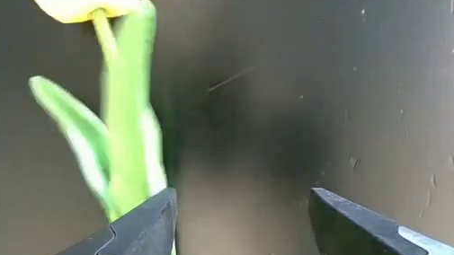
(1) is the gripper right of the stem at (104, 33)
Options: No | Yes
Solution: Yes
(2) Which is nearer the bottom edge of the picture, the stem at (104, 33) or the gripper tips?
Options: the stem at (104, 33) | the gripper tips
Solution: the gripper tips
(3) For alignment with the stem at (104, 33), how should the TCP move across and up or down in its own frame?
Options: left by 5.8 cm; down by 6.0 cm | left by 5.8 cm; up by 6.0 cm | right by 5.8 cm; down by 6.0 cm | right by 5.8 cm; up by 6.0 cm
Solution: left by 5.8 cm; up by 6.0 cm
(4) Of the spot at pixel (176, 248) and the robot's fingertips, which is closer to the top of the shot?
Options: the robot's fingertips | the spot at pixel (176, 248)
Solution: the robot's fingertips
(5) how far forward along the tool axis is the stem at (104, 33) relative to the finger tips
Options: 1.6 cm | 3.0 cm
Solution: 3.0 cm
